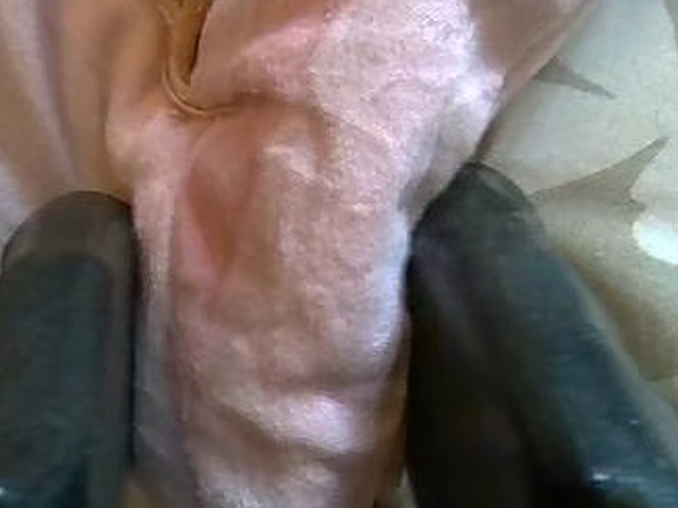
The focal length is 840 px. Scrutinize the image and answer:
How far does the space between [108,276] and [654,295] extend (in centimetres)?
6.3

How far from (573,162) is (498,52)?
0.073 feet

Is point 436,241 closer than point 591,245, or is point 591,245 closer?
point 436,241

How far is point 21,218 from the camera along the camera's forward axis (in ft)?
0.310

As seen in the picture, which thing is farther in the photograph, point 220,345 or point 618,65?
point 618,65

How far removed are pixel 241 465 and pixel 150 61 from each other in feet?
0.149

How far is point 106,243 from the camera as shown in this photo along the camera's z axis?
78 mm

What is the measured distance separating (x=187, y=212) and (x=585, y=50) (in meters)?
0.052

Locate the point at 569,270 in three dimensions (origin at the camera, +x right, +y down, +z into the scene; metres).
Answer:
(0.020, 0.002, 0.077)

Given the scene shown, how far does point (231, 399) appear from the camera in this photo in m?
0.074

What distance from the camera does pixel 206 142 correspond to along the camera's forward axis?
8.1 cm

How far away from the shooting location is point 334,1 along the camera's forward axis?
0.242 feet

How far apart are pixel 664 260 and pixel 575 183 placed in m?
0.014

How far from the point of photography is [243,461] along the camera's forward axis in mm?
75

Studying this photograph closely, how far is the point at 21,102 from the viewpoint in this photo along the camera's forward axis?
3.58 inches

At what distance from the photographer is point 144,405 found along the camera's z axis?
0.079 meters

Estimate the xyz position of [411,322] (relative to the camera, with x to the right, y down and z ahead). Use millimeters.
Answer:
(6, 6, 77)

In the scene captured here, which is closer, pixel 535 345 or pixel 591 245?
pixel 535 345

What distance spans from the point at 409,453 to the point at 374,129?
0.032 metres

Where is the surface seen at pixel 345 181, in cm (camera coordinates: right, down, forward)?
(0.0, -0.6, 7.0)

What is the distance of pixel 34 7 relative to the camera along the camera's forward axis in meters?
0.088
